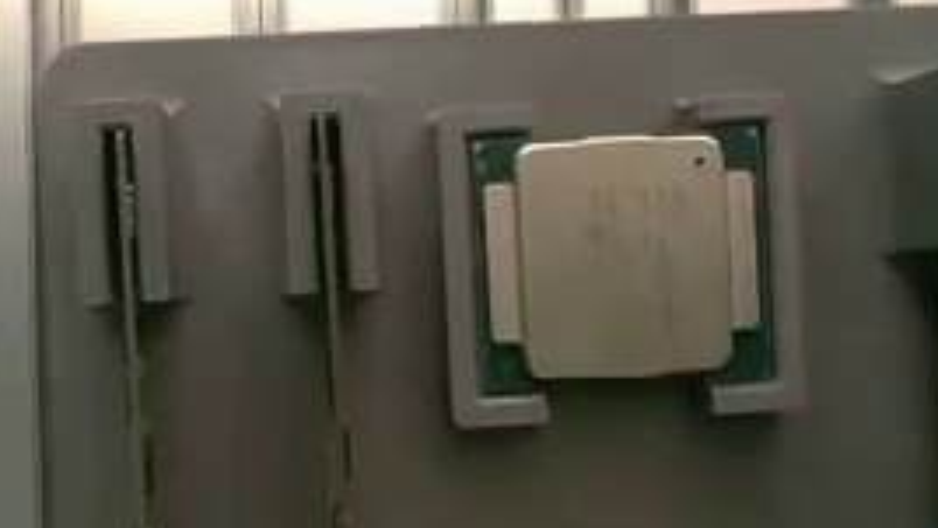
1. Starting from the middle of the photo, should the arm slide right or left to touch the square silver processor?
right
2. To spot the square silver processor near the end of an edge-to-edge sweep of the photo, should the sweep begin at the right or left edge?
left
